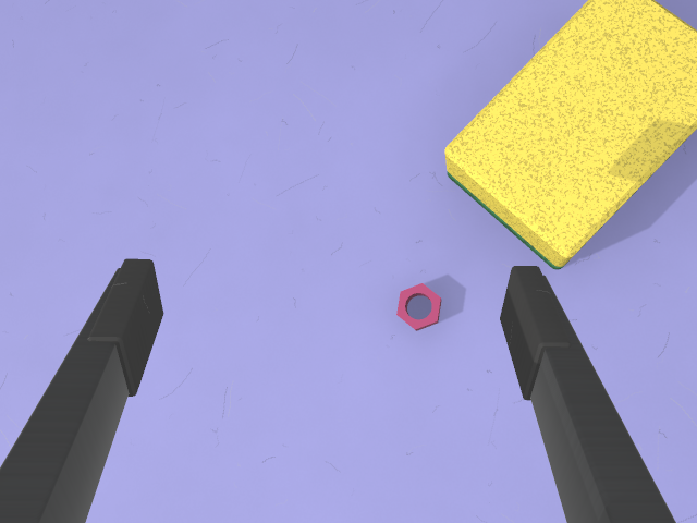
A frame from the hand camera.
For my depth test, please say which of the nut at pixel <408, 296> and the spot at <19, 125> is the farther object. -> It would be the spot at <19, 125>.
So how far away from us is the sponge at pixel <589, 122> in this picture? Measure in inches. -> It's 8.7 inches away.
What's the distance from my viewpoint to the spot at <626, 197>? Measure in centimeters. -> About 21.7 centimeters from the camera.
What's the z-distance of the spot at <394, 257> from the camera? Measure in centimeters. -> It's roughly 25.7 centimeters from the lens.
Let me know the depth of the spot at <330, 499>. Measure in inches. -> It's 9.7 inches away.
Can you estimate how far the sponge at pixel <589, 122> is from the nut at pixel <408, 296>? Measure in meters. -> Close to 0.092 meters.
